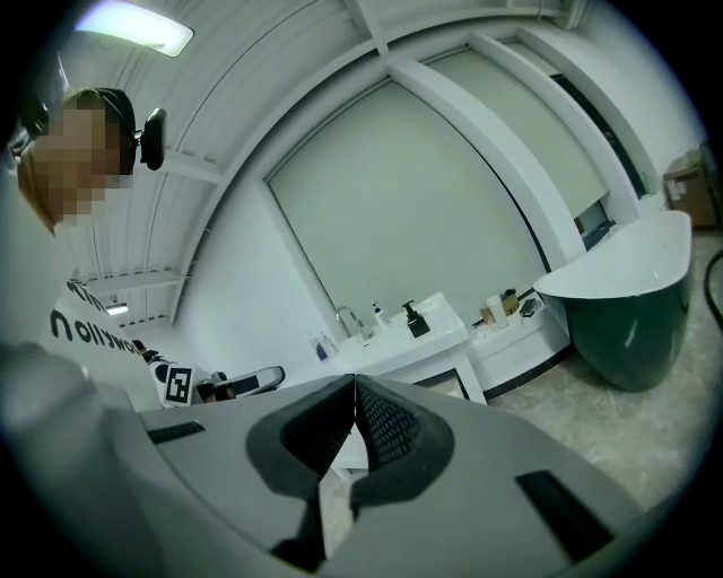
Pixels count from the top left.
the depth at point (282, 215) in meters? Leave out the unit. -> 1.42
the depth at point (315, 233) in meters? Leave out the unit. -> 1.33
the depth at point (301, 156) in meters? Leave out the unit. -> 1.27
the depth at point (369, 261) in meters? Leave out the unit. -> 1.21
the depth at point (341, 206) in meters? Leave out the unit. -> 1.22
the depth at point (473, 309) in meters? Leave out the unit. -> 1.01
Next, the distance between point (369, 261) and point (312, 312). (Unit: meters) Leave out the unit. -> 0.56
Tell me the distance between the camera and point (312, 312). (Unit: meters) Leave out the unit. -> 1.23
